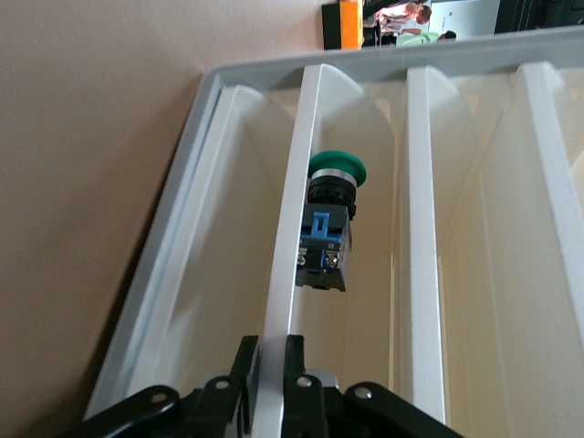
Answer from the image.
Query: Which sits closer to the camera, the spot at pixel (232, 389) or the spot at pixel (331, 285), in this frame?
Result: spot at pixel (232, 389)
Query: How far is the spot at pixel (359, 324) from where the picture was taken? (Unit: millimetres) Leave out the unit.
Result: 399
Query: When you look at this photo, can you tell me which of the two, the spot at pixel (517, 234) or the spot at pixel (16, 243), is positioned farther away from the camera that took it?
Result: spot at pixel (517, 234)
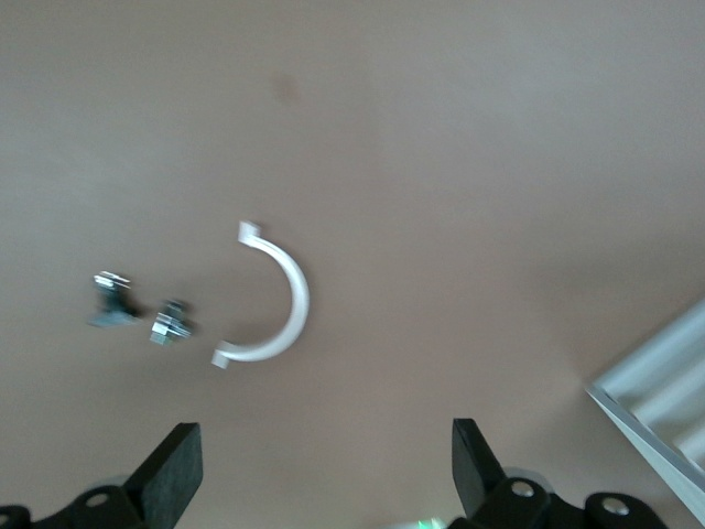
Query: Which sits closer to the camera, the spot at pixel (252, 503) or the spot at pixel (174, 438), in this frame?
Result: spot at pixel (174, 438)
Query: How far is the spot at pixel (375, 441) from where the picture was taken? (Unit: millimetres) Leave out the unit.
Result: 605
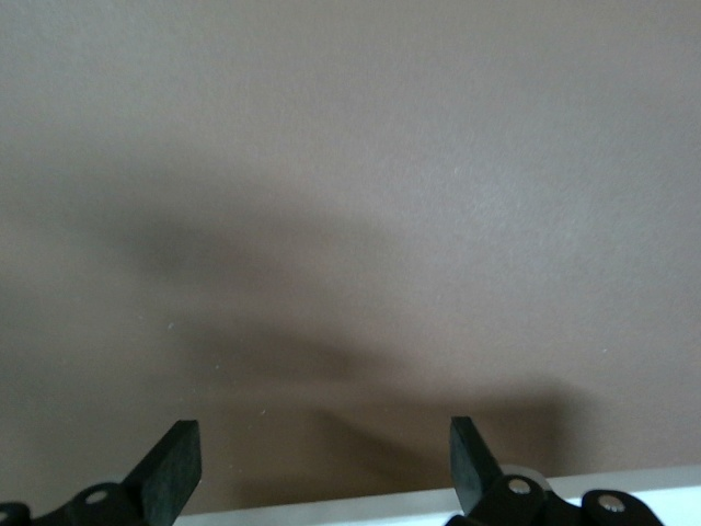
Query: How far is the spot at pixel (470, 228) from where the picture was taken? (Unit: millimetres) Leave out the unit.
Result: 203
